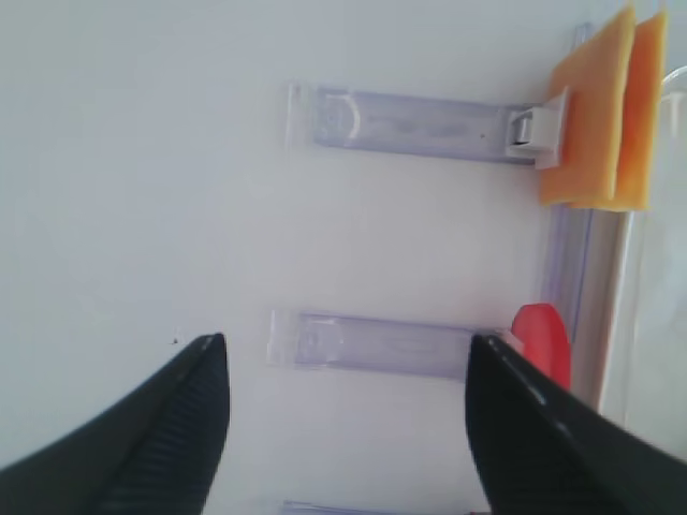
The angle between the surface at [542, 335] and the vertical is 5 degrees.
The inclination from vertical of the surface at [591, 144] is 4 degrees.
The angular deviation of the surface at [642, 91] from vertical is 46 degrees.
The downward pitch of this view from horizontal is 82 degrees.
